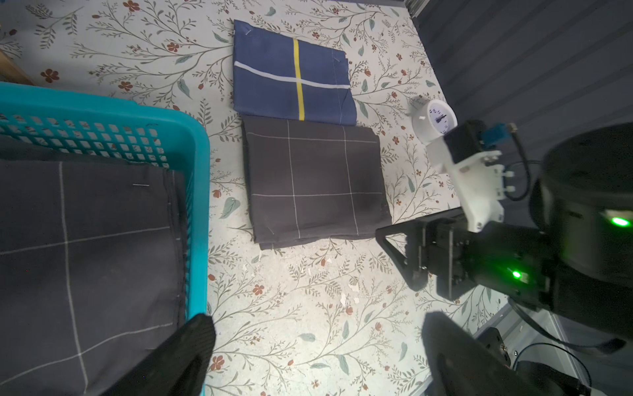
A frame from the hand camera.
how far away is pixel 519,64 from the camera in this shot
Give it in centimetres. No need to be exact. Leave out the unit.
47
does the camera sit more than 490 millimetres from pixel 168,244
No
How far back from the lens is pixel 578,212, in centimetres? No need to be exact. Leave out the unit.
12
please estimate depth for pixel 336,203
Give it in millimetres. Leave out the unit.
348
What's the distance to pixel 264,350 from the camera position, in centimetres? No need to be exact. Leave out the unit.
29
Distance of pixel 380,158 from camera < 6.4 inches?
No
